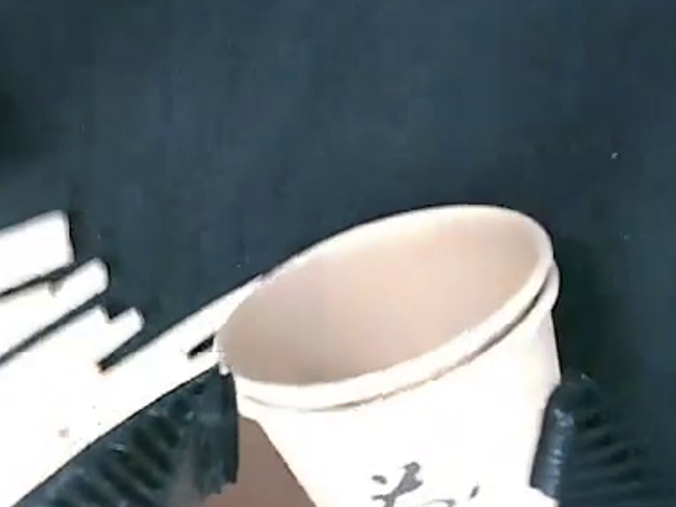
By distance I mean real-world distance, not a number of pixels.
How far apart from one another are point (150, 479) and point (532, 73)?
13.9 centimetres

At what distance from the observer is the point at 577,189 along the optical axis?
0.21 metres

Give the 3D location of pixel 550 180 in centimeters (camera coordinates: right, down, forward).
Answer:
(5.2, -1.8, 20.5)

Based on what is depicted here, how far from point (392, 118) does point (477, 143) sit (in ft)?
0.07

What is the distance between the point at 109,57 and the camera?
195 millimetres

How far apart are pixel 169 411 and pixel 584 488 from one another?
0.06 meters

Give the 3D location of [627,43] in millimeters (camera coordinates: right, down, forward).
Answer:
(68, -49, 198)

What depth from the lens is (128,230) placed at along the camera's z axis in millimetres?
206

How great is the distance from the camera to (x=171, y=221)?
206mm

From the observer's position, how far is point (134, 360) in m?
0.21

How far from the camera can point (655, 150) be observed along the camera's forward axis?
0.20 m

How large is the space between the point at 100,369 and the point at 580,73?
0.14 metres

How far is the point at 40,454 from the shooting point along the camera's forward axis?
21.9cm

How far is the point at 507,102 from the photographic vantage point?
0.20m

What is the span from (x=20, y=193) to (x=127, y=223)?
0.092 feet

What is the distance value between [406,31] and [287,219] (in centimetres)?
5.4

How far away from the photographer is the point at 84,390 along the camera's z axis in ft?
0.71

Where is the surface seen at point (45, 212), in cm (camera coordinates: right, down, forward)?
(-7.5, -1.1, 20.5)
